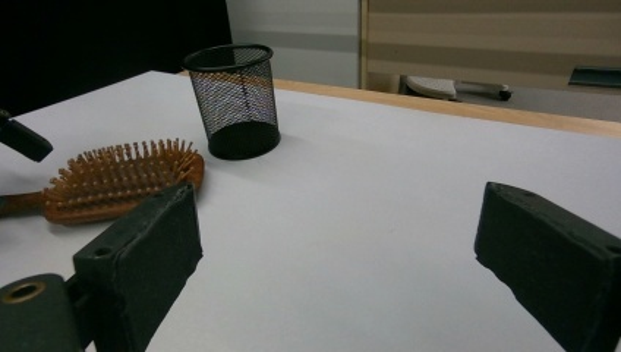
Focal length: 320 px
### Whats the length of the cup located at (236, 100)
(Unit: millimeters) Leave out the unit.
126

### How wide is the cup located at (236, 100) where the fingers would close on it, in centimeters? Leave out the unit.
7.5

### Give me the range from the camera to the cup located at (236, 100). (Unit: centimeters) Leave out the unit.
30.0

